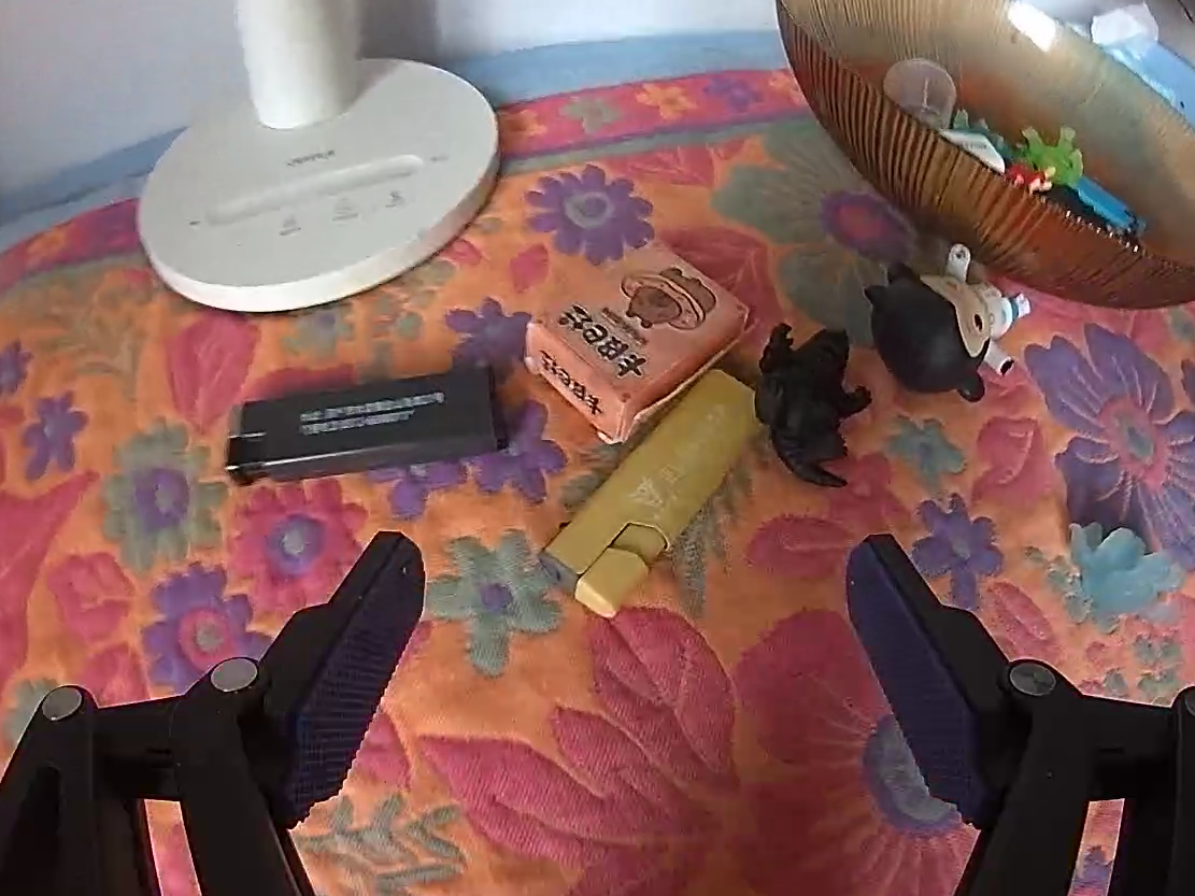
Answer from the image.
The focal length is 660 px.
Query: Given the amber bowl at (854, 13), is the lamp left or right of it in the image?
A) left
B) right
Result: A) left
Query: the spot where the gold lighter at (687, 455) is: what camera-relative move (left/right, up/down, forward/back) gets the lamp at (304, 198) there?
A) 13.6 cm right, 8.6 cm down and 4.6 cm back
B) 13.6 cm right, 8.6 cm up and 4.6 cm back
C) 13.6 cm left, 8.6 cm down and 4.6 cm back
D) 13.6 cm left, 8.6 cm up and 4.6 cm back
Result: A) 13.6 cm right, 8.6 cm down and 4.6 cm back
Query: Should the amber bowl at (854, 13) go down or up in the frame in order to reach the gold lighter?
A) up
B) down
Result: B) down
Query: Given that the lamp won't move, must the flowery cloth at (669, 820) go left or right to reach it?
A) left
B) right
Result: A) left
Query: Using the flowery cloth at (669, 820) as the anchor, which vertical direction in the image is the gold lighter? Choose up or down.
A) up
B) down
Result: A) up
